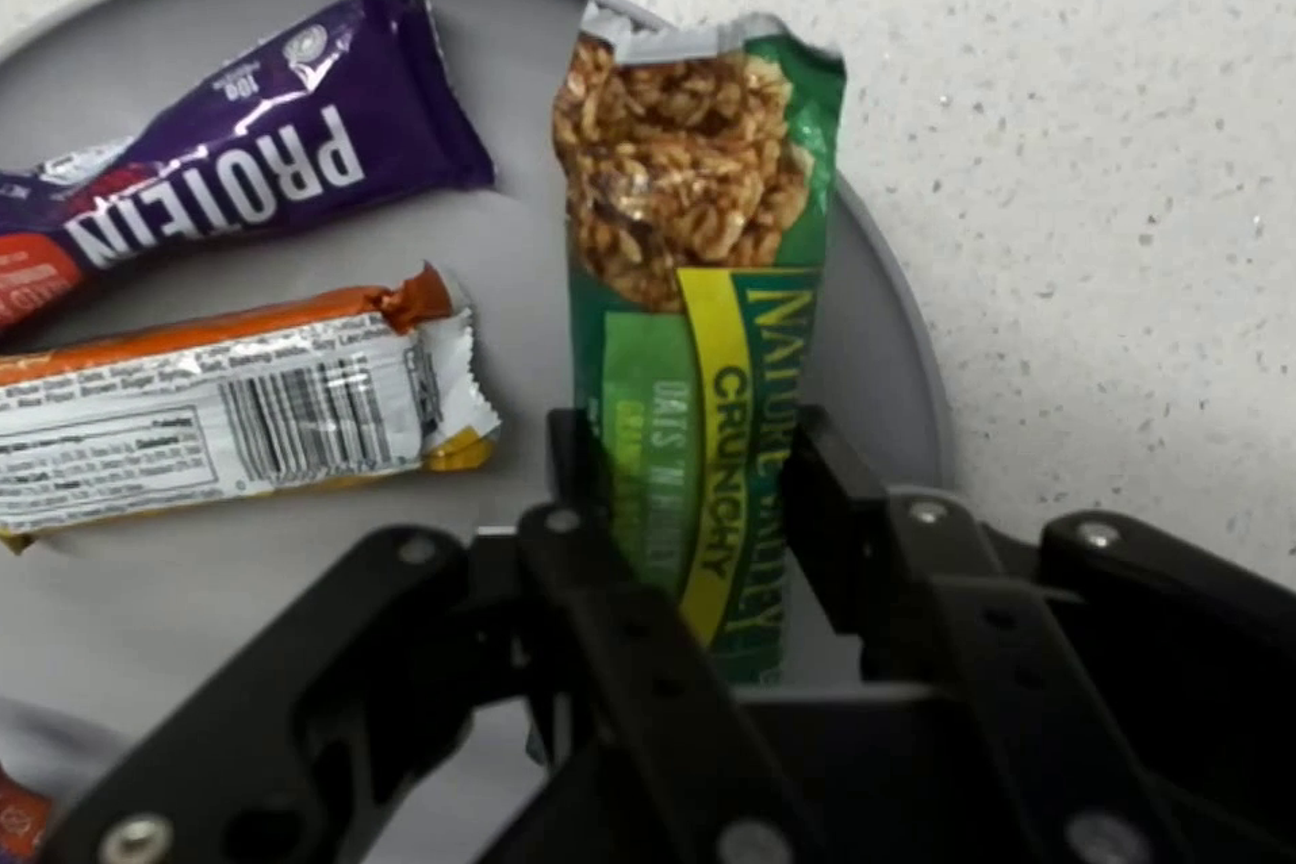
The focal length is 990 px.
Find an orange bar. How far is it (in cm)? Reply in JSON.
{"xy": [217, 425], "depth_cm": 20.7}
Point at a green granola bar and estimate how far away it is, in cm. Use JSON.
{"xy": [696, 183], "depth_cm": 14.2}
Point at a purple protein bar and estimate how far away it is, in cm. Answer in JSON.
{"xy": [217, 183], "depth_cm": 19.2}
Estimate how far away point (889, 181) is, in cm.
21.9
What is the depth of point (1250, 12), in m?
0.21
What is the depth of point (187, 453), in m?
0.21
